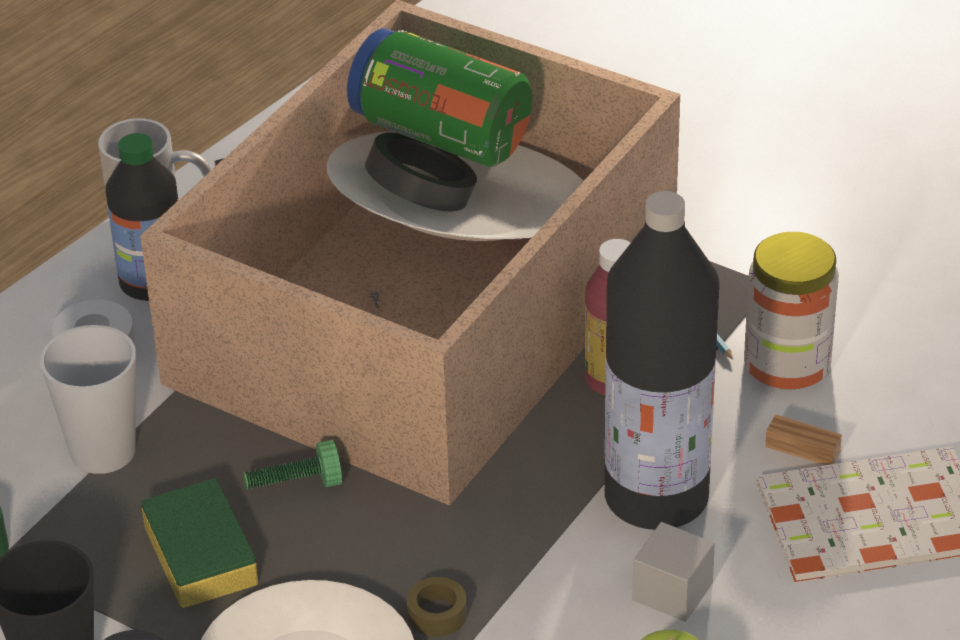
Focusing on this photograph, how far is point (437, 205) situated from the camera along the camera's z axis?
2.351 metres

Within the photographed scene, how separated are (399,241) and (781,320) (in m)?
0.403

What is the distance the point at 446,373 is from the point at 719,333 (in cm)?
34.9

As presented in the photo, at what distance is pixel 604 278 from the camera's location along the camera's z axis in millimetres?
2261

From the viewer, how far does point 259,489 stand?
2254 mm

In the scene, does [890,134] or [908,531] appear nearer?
[908,531]

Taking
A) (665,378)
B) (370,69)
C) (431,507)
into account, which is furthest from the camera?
(370,69)

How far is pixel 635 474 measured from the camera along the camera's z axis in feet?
7.128

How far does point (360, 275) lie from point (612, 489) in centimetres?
37.8

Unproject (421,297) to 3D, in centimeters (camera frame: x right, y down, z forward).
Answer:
(-5.3, -2.0, 243.1)

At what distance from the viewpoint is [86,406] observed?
2208 mm

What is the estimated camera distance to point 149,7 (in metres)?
4.204

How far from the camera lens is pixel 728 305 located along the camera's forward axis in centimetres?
241.8

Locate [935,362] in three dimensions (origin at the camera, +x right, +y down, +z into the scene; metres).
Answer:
(0.402, 0.038, 2.357)

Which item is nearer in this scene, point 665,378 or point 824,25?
point 665,378

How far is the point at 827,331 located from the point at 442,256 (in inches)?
15.08

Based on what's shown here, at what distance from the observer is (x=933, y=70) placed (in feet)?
8.807
